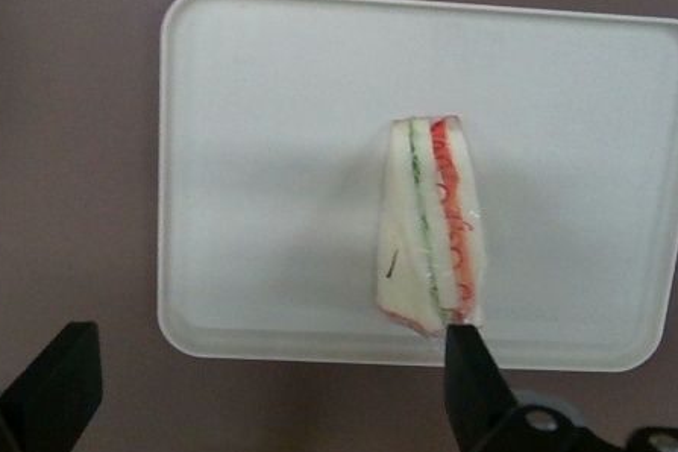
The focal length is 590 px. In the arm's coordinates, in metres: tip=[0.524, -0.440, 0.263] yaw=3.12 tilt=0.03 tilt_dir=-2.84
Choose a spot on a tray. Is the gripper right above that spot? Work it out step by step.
Tray: pixel (272, 152)
Going straight down, the gripper lands at: (292, 159)
Offset right in the image ≈ -0.014 m
Offset up in the image ≈ 0.006 m
Image right, in the arm's axes = (cos(yaw), sin(yaw)) = (cos(3.12), sin(3.12)) = (-1.000, 0.022)
Image up, in the arm's axes = (-sin(yaw), cos(yaw)) = (-0.022, -1.000)
Move = offset right * image right + offset up * image up = -0.014 * (-1.000, 0.022) + 0.006 * (-0.022, -1.000) = (0.014, -0.006) m
New position = tip + move = (0.524, -0.440) + (0.014, -0.006) = (0.538, -0.446) m
Distance to move = sqrt(0.014^2 + (-0.006)^2) = 0.015 m
Lined up (within 0.02 m)? 0.015 < 0.02, so yes
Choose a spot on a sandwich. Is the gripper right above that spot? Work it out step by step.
Sandwich: pixel (433, 226)
Going straight down, the gripper lands at: (292, 159)
Offset right in the image ≈ 0.090 m
Offset up in the image ≈ -0.035 m
Image right, in the arm's axes = (cos(yaw), sin(yaw)) = (cos(3.12), sin(3.12)) = (-1.000, 0.022)
Image up, in the arm's axes = (-sin(yaw), cos(yaw)) = (-0.022, -1.000)
Move = offset right * image right + offset up * image up = 0.090 * (-1.000, 0.022) + (-0.035) * (-0.022, -1.000) = (-0.089, 0.037) m
New position = tip + move = (0.524, -0.440) + (-0.089, 0.037) = (0.435, -0.403) m
Distance to move = sqrt((-0.089)^2 + 0.037^2) = 0.096 m
Lined up (within 0.02 m)? 0.096 >= 0.02, so no
